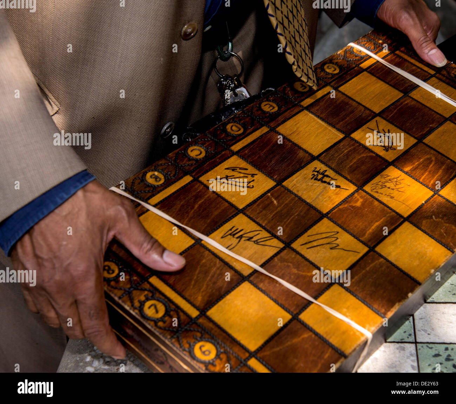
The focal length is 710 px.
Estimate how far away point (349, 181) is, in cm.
50.6
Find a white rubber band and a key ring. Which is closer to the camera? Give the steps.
White rubber band: at (257, 269), depth ≈ 45.5 cm
Key ring: at (232, 54), depth ≈ 61.9 cm
Comparison: 45.5 < 61.9
Closer: white rubber band
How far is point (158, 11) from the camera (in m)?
0.51
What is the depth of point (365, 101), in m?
0.57
